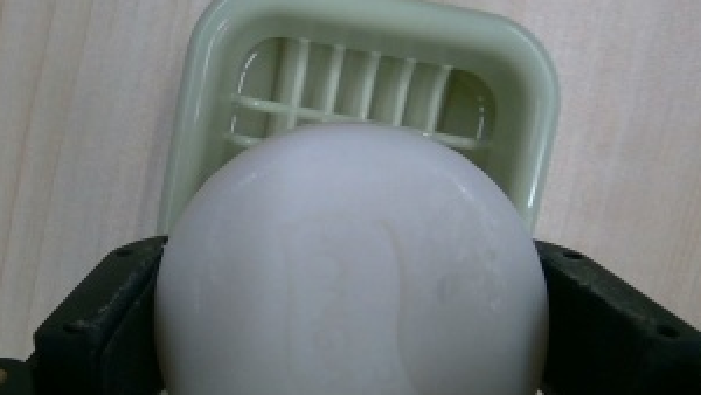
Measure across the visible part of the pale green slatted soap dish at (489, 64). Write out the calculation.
Physical size ~ 8.5 cm
Opposite edges: (179, 105), (558, 100)
Apparent size = sqrt((558 - 179)**2 + (105 - 100)**2) = 379 px
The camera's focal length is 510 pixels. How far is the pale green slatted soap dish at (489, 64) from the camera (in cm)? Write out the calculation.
Depth = focal length * physical size / apparent size = 510 * 8.5 / 379 = 11.4 cm
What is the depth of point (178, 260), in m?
0.079
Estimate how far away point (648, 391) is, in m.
0.066
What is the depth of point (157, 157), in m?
0.150
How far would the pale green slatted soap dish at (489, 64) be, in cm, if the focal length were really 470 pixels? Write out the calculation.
Depth = focal length * physical size / apparent size = 470 * 8.5 / 379 = 10.5 cm
